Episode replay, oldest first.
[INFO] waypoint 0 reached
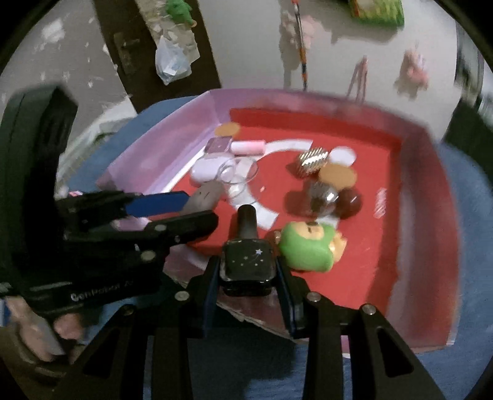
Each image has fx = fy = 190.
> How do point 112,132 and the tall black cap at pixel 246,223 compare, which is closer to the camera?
the tall black cap at pixel 246,223
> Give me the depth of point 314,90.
roughly 1036 mm
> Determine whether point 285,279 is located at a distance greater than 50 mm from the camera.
yes
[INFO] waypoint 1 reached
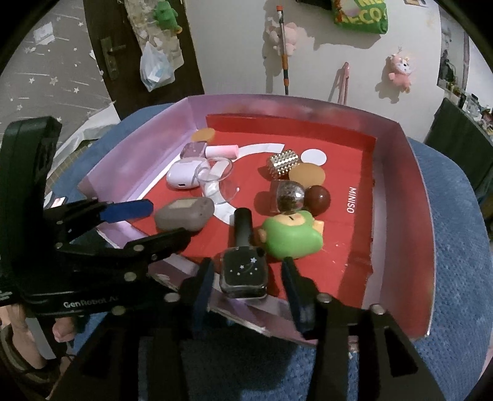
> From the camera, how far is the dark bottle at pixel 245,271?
roughly 125 mm
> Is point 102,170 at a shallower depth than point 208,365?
no
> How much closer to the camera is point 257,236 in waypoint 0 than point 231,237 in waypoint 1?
32 mm
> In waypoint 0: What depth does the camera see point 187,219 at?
roughly 121 mm
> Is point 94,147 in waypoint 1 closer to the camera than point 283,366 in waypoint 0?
no
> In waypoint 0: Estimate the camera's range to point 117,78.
roughly 519 mm
